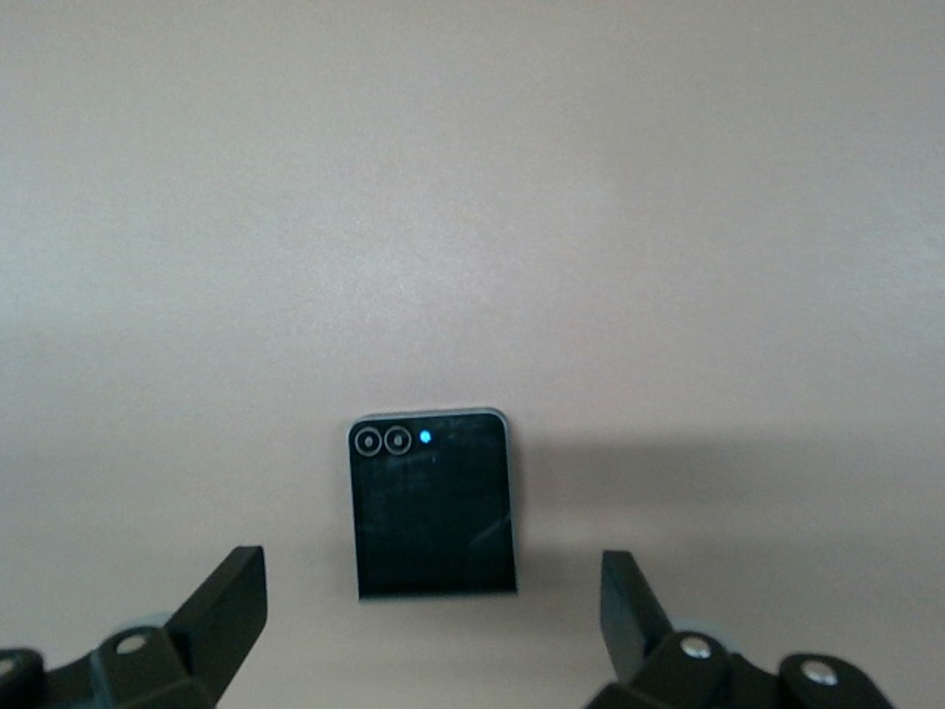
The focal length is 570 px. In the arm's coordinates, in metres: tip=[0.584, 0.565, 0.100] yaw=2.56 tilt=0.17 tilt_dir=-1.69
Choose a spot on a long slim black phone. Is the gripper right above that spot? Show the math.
Long slim black phone: at (431, 486)
Where the gripper would land: (466, 496)
Error right in the picture: about -0.016 m
Error up in the picture: about 0.004 m
Picture right, in the arm's axes = (cos(yaw), sin(yaw)) = (cos(2.56), sin(2.56)) = (-0.836, 0.549)
Picture up, in the arm's axes = (-sin(yaw), cos(yaw)) = (-0.549, -0.836)
Move = error right * picture right + error up * picture up = -0.016 * (-0.836, 0.549) + 0.004 * (-0.549, -0.836) = (0.011, -0.012) m
Target = tip + move = (0.584, 0.565) + (0.011, -0.012) = (0.595, 0.553) m
Length of the move = sqrt(0.011^2 + (-0.012)^2) = 0.016 m
Lined up (within 0.02 m)? 0.016 < 0.02, so yes
